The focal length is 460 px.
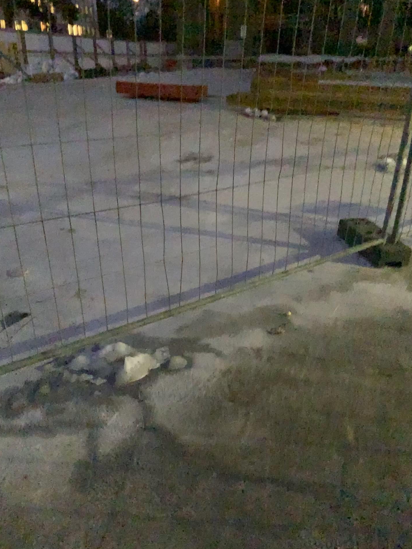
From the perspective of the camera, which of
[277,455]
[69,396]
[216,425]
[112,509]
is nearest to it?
[112,509]

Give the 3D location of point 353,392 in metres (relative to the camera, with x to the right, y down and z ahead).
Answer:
(0.64, 0.52, 2.02)

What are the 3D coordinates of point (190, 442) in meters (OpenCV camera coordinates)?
(-0.06, 0.64, 1.76)

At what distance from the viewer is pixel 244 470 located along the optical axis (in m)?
1.65

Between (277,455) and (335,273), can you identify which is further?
(335,273)

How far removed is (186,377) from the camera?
209 centimetres

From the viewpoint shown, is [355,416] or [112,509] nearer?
[112,509]

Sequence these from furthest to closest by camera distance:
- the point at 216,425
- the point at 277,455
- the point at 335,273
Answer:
the point at 335,273
the point at 216,425
the point at 277,455

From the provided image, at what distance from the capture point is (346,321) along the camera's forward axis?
99.8 inches

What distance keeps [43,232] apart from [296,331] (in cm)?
145

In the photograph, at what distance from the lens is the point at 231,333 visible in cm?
241

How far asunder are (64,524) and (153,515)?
0.91ft

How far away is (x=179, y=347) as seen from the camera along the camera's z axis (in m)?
2.30

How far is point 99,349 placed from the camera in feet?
7.42

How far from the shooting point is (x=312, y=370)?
7.04ft

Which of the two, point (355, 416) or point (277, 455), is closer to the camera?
point (277, 455)

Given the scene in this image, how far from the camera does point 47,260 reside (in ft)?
7.85

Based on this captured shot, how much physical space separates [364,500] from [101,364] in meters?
1.23

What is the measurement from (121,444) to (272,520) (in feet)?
2.00

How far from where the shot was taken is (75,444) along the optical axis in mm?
1737

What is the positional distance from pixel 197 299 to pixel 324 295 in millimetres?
772

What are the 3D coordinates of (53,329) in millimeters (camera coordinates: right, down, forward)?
(-781, 284, 2368)

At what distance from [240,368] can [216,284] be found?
0.81 meters
